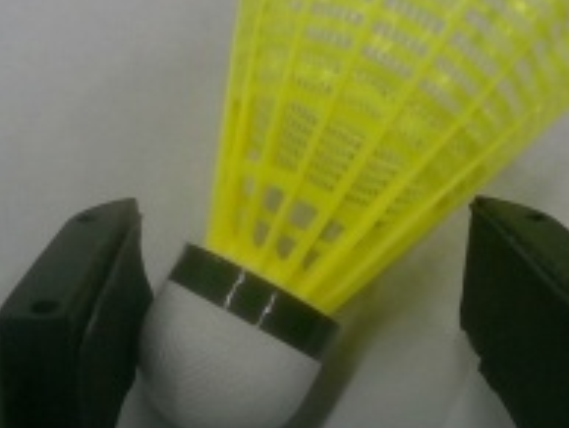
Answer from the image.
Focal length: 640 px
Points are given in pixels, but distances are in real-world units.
Measured point to point, point 113,399 and point 237,237 are 0.026m apart.
In this image, the depth of point 337,90 is roughly 0.085m.
From where the picture was taken, point 113,399 is about 0.078m away.
Point 484,394 sits 0.111m from the camera.
From the look of it, point 237,237 is 0.086m from the camera.
